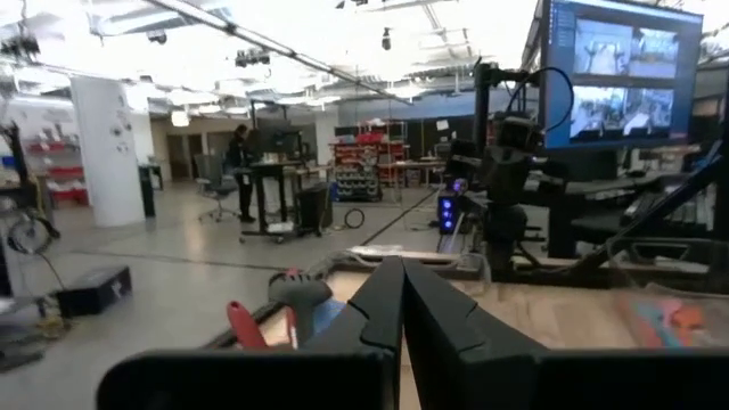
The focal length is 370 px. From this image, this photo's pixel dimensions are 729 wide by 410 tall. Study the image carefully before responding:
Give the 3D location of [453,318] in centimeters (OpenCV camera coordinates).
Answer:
(1.6, 2.1, 6.9)

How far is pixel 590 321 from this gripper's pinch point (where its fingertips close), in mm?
438

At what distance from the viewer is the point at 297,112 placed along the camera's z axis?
519.4 cm

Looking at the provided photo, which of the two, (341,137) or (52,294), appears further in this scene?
(341,137)

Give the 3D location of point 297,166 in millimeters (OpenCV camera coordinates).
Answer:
(-867, -516, 4584)

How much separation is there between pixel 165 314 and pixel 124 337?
0.272 m

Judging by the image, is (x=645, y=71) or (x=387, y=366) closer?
(x=387, y=366)

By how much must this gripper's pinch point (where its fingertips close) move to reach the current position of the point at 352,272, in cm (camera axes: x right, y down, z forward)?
(-3.8, 9.7, 55.8)

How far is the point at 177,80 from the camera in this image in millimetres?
4701

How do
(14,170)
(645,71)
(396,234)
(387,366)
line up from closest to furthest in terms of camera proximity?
(387,366) → (645,71) → (14,170) → (396,234)

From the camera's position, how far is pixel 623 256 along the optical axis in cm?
60.1

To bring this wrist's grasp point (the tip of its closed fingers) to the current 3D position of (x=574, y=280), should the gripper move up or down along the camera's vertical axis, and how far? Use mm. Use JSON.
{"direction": "down", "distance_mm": 89}

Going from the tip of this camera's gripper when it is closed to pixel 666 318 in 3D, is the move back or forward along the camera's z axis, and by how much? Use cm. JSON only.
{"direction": "forward", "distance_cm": 32.1}

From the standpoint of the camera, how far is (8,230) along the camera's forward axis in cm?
305.6

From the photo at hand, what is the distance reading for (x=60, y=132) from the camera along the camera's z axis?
471.3 cm

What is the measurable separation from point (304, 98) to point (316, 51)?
64.3cm

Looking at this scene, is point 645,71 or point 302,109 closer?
point 645,71

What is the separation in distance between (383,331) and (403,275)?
30mm

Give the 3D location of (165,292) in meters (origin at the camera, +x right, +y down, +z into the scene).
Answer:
(-1.637, 0.678, 2.970)

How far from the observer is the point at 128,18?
3.925 meters

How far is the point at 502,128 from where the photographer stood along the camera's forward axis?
550 mm

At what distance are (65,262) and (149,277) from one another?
1116mm

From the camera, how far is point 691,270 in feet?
1.739

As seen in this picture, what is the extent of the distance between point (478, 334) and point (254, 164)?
178.96 inches

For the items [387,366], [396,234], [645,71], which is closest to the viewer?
[387,366]

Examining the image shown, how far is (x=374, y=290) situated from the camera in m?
0.082

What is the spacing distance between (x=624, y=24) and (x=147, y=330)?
286.8 centimetres
